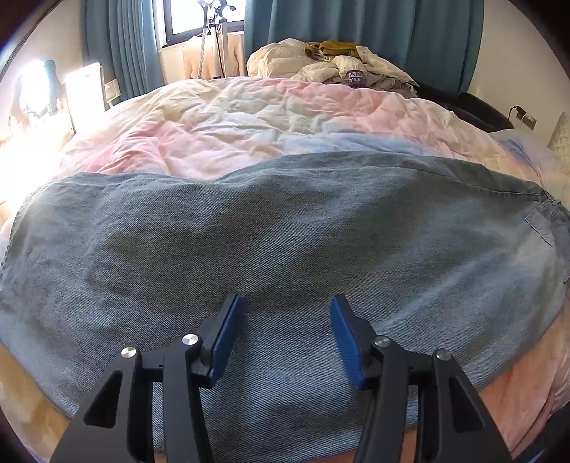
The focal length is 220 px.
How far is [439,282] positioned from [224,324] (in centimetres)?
13.9

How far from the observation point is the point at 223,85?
1.334 ft

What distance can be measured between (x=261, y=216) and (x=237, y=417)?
12.0cm

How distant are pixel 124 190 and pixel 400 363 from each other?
0.228m

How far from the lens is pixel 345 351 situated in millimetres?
82

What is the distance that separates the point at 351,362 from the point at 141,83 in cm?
188.0

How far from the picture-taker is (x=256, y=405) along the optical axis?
0.081 meters

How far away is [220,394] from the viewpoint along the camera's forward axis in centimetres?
8.4

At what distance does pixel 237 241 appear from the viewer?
133mm

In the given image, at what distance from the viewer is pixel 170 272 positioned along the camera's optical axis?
0.118 meters

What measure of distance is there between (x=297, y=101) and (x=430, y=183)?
0.320 m

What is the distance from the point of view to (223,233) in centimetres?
13.4

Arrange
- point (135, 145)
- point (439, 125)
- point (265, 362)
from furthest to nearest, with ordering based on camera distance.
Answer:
point (439, 125)
point (135, 145)
point (265, 362)

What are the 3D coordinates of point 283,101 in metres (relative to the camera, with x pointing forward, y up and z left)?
(0.373, 0.286, 0.002)

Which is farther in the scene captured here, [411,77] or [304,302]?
[411,77]

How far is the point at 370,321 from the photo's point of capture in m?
0.112

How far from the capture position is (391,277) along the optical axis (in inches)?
5.03

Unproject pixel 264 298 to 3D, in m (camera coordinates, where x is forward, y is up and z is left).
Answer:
(0.118, -0.030, 0.011)

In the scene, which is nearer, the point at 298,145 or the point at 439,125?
the point at 298,145

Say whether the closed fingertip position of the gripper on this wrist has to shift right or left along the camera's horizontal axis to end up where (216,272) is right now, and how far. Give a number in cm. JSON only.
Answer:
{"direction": "left", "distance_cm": 4.0}

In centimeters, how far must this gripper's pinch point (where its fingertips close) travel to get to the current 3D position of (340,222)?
6.4

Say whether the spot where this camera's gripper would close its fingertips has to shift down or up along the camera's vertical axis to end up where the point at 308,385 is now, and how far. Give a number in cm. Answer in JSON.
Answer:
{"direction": "down", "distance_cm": 3.3}

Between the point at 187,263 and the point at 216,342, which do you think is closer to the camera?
the point at 216,342

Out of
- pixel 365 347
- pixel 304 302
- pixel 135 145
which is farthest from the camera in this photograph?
pixel 135 145

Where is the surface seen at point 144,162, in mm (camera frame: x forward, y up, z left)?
(226, 105, 181)

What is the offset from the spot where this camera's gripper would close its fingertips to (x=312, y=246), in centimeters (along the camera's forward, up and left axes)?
(0.2, 3.3, -1.7)
